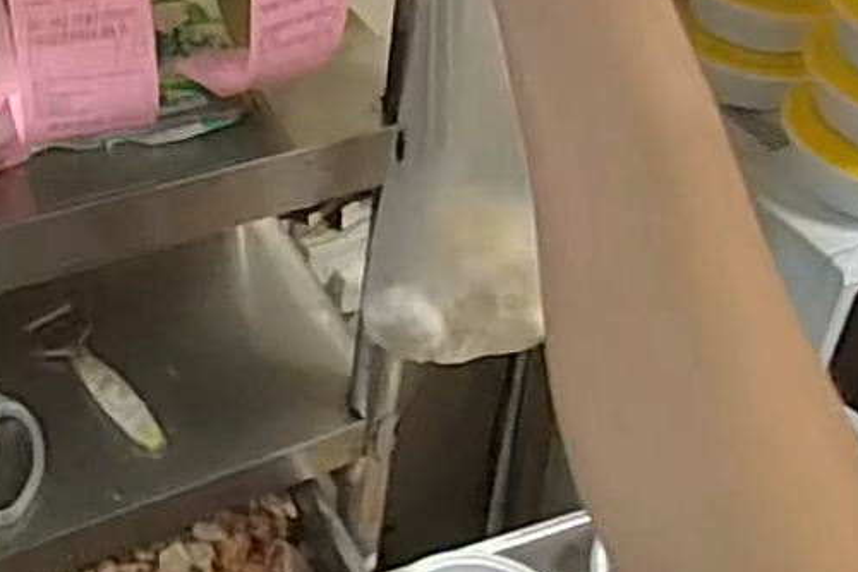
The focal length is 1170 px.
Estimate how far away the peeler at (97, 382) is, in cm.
80.1
